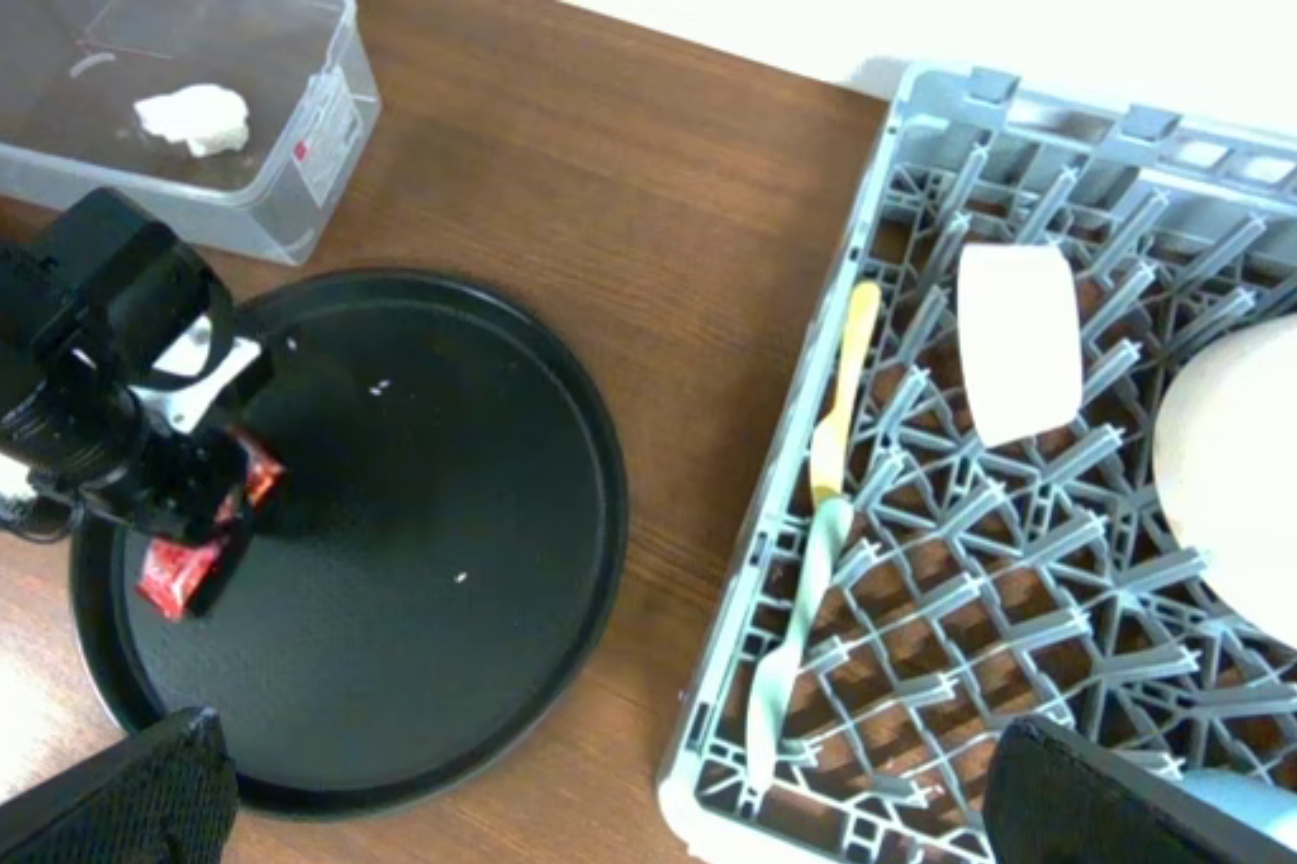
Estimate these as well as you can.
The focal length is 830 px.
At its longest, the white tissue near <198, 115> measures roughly 75 millimeters.
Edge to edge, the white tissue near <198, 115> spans 49 millimeters.
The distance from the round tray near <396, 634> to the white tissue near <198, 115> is 427 millimeters.
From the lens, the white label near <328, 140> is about 584 millimeters away.
